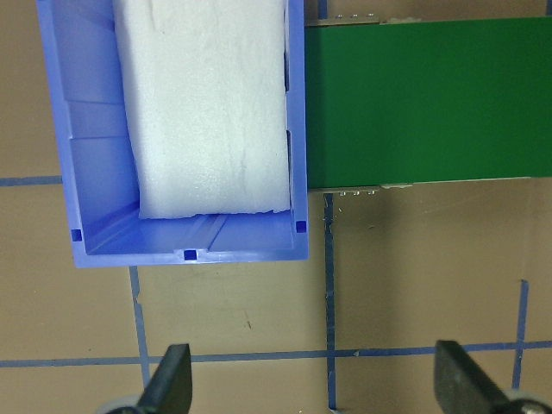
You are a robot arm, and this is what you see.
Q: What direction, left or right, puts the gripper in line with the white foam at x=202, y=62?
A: I'm going with left.
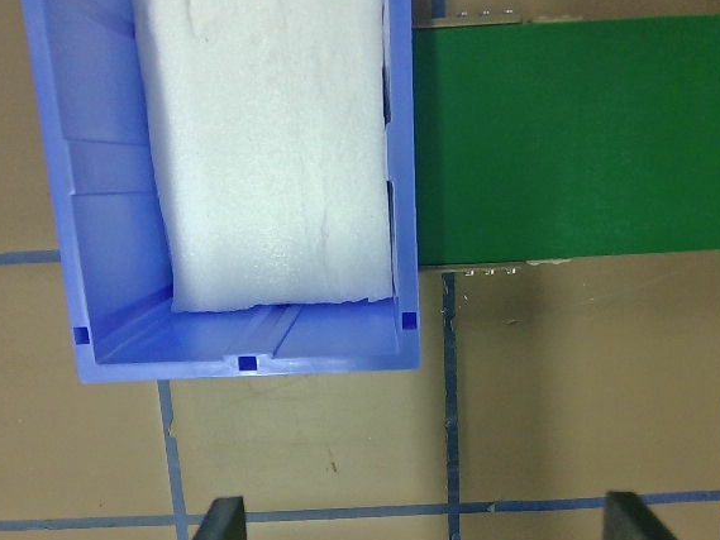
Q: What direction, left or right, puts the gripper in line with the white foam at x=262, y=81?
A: I'm going with left.
